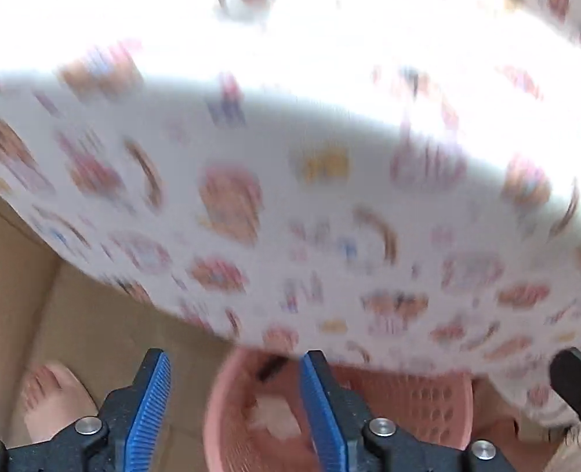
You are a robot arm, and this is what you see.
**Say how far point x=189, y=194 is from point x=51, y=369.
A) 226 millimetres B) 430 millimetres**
B) 430 millimetres

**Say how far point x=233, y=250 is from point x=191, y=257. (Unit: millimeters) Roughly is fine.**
28 millimetres

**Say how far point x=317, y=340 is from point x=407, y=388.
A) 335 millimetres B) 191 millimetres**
B) 191 millimetres

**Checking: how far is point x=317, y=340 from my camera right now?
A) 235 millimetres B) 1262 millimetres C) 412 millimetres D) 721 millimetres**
A) 235 millimetres

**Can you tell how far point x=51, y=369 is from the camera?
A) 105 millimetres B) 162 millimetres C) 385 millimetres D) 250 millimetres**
C) 385 millimetres

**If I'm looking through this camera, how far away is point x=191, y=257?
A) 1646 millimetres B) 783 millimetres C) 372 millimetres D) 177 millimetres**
D) 177 millimetres

